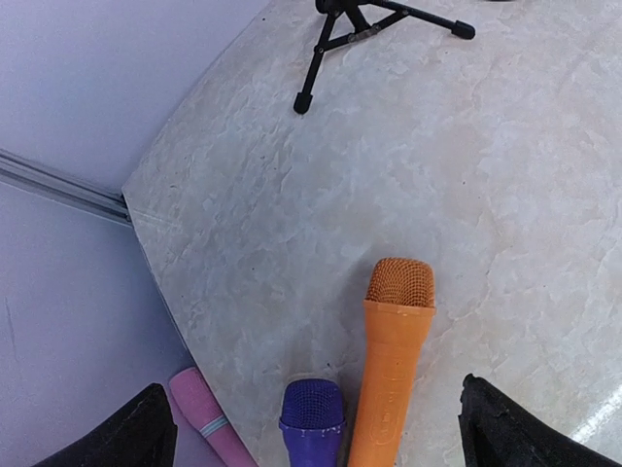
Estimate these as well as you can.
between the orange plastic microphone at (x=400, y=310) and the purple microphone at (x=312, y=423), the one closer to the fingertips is the orange plastic microphone.
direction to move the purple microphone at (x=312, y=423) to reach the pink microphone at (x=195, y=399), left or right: left
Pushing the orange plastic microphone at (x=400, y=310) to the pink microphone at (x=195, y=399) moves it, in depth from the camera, farther
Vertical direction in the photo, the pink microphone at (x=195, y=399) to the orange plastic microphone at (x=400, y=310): up.
